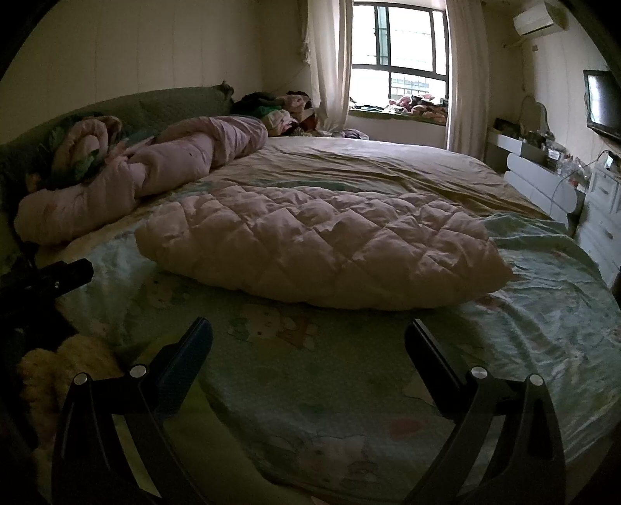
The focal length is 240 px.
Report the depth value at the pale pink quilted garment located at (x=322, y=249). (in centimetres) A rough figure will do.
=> 29 cm.
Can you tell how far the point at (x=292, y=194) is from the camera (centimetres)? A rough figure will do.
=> 42 cm.
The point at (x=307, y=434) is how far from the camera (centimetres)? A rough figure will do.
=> 16 cm.
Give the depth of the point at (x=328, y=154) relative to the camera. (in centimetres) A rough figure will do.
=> 116 cm.
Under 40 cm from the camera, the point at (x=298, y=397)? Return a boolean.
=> True
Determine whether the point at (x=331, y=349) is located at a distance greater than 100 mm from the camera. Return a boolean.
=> True
